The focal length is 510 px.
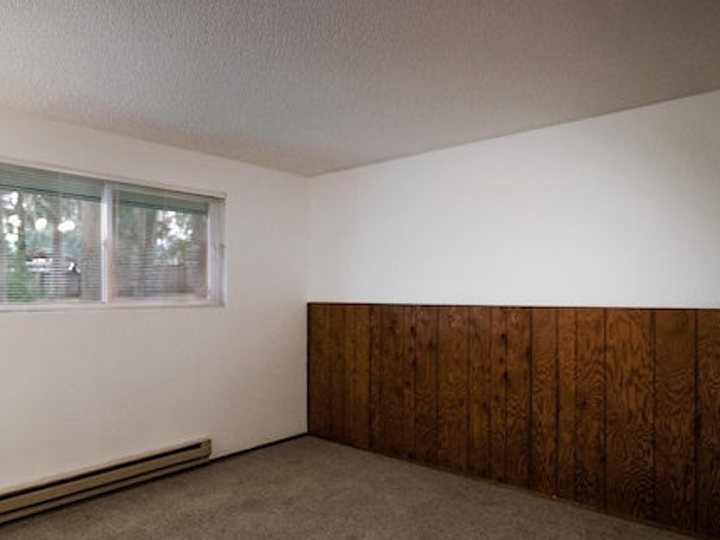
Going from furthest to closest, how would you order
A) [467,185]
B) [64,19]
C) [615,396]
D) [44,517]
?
[467,185], [615,396], [44,517], [64,19]

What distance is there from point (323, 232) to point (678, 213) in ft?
8.43

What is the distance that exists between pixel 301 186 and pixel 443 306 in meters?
1.71

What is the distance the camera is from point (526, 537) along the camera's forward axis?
9.01 feet

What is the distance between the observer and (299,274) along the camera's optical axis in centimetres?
455

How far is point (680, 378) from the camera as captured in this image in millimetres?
2939

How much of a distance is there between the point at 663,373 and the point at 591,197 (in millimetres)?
1069

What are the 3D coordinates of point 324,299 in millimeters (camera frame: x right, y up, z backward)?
(-333, -264, -4543)

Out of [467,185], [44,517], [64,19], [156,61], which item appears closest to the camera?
[64,19]

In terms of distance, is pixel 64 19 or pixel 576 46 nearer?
pixel 64 19

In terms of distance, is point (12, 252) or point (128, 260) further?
point (128, 260)

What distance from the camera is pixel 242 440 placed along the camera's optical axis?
3.96 m

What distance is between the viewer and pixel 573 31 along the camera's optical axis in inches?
86.8

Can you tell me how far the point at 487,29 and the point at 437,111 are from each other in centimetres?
92

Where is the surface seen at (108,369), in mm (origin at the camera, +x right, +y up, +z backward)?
(-1638, -649, -3117)

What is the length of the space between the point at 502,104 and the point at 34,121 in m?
2.70

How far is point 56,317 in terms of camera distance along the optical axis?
9.38ft

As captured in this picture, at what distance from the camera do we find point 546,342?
338cm

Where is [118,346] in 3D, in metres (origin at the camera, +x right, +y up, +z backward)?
(-1.60, -0.50, -3.17)

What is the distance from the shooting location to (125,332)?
3215mm

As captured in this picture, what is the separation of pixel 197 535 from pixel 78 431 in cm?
105

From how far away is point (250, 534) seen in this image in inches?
102

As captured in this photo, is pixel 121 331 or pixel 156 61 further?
pixel 121 331
